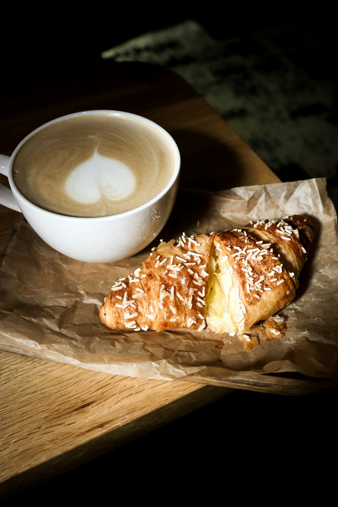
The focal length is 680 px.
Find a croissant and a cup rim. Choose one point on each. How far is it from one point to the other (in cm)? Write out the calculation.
Croissant: pixel (213, 279), depth ≈ 42.7 cm
Cup rim: pixel (107, 113), depth ≈ 45.1 cm
Offset in the image plane ≈ 12.9 cm
Depth offset = 45.1 − 42.7 = 2.4 cm
Distance = √(offset in the image plane² + depth offset²) = √(12.9² + 2.4²) = 13.1 cm
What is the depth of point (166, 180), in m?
0.412
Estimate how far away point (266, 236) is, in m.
0.429
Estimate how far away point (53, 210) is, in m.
0.394
